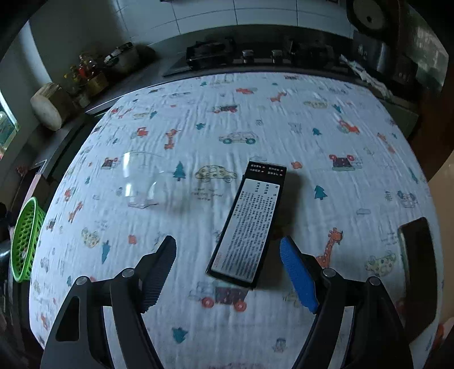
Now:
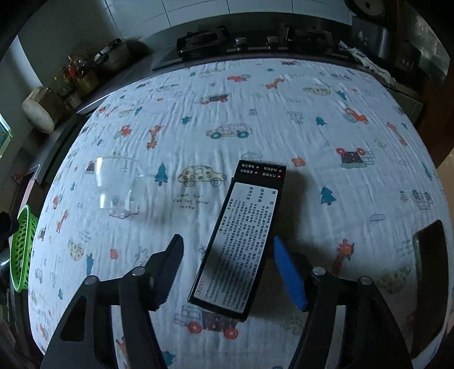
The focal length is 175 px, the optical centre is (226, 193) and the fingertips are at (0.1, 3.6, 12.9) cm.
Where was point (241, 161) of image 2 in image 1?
[250, 162]
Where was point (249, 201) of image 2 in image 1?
[257, 193]
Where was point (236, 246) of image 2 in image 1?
[247, 227]
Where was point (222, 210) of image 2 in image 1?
[235, 200]
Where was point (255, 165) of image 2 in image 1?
[262, 165]
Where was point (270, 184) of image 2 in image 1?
[274, 180]
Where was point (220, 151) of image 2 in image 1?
[232, 154]
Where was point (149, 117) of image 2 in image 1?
[165, 121]
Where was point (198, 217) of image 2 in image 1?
[213, 207]
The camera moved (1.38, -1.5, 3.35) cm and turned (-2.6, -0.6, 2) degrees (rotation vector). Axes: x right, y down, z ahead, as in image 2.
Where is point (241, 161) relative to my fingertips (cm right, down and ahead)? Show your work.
In image 1: (250, 162)
Lens distortion: small
Corrected for the turn = (250, 162) rotated by (2.6, 0.6, -2) degrees = (251, 153)
Shift in x = 251 - 241 = 10 px
Pixels from centre = 251 - 226 = 25 px
Depth = (focal length × move right - pixels from centre × move ahead) / shift = (175 × 1.38 - 25 × 3.35) / 10 = (241.5 - 83.75) / 10 = 157.75 / 10 = 15.8 cm
Right of the camera = (x - centre x) × depth / focal length = (241 - 226) × 15.8 / 175 = 1.4 cm
Down from the camera = (y - centre y) × depth / focal length = (161 - 193) × 15.8 / 175 = -2.9 cm
Offset = (right, down, depth) - fingertips = (1.4, -2.9, 15.8) - (0.1, 3.6, 12.9) = (1.3, -6.5, 2.9) cm
Between the fingers? no
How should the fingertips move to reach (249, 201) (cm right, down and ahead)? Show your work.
In image 1: (257, 193)
Lens distortion: small
Corrected for the turn = (257, 193) rotated by (2.6, 0.6, -2) degrees = (259, 184)
Shift in y = 184 - 201 = -17 px
Pixels from centre = 184 - 193 = -9 px
Depth = (focal length × move down - pixels from centre × move ahead) / shift = (175 × (-1.5) - (-9) × 3.35) / (-17) = (-262.5 - (-30.15)) / (-17) = -232.35 / (-17) = 13.7 cm
Right of the camera = (x - centre x) × depth / focal length = (249 - 226) × 13.7 / 175 = 1.8 cm
Down from the camera = (y - centre y) × depth / focal length = (201 - 193) × 13.7 / 175 = 0.6 cm
Offset = (right, down, depth) - fingertips = (1.8, 0.6, 13.7) - (0.1, 3.6, 12.9) = (1.7, -3.0, 0.8) cm
Between the fingers? no
